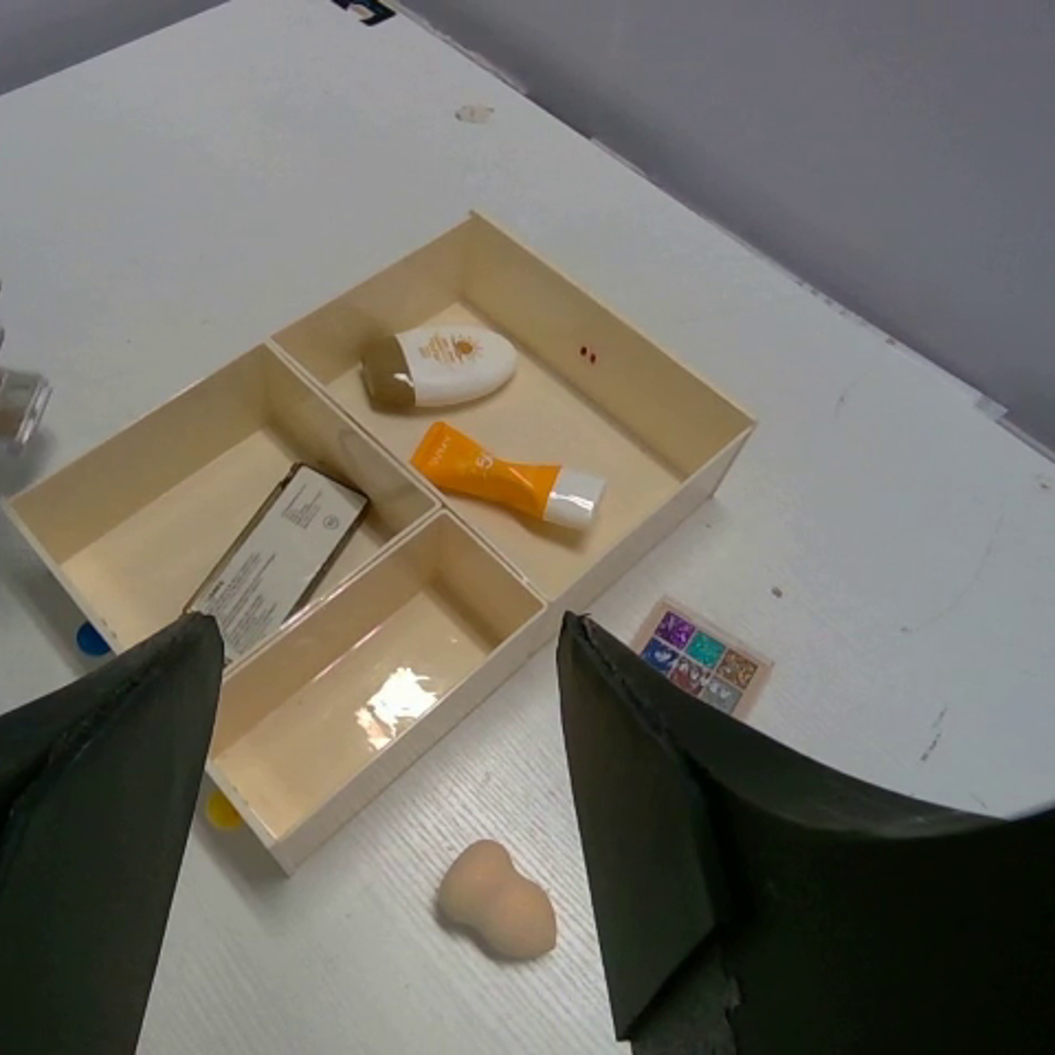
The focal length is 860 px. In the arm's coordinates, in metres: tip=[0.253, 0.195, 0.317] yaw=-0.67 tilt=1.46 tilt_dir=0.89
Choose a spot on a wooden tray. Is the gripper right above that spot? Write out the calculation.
Wooden tray: at (451, 587)
Spot straight below the gripper: (388, 920)
Error right in the image: about 0.031 m
Error up in the image: about 0.167 m
Image right, in the arm's axes = (cos(yaw), sin(yaw)) = (cos(-0.67), sin(-0.67)) = (0.784, -0.621)
Image up, in the arm's axes = (-sin(yaw), cos(yaw)) = (0.621, 0.784)
Move = error right * image right + error up * image up = 0.031 * (0.784, -0.621) + 0.167 * (0.621, 0.784) = (0.128, 0.112) m
New position = tip + move = (0.253, 0.195) + (0.128, 0.112) = (0.381, 0.307) m
Distance to move = sqrt(0.128^2 + 0.112^2) = 0.170 m
Lined up (within 0.02 m)? 0.170 >= 0.02, so no
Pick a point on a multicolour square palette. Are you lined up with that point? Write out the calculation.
Multicolour square palette: at (704, 660)
Spot straight below the gripper: (388, 920)
Error right in the image: about 0.168 m
Error up in the image: about 0.131 m
Image right, in the arm's axes = (cos(yaw), sin(yaw)) = (cos(-0.67), sin(-0.67)) = (0.784, -0.621)
Image up, in the arm's axes = (-sin(yaw), cos(yaw)) = (0.621, 0.784)
Move = error right * image right + error up * image up = 0.168 * (0.784, -0.621) + 0.131 * (0.621, 0.784) = (0.213, -0.002) m
New position = tip + move = (0.253, 0.195) + (0.213, -0.002) = (0.466, 0.193) m
Distance to move = sqrt(0.213^2 + (-0.002)^2) = 0.213 m
Lined up (within 0.02 m)? 0.213 >= 0.02, so no
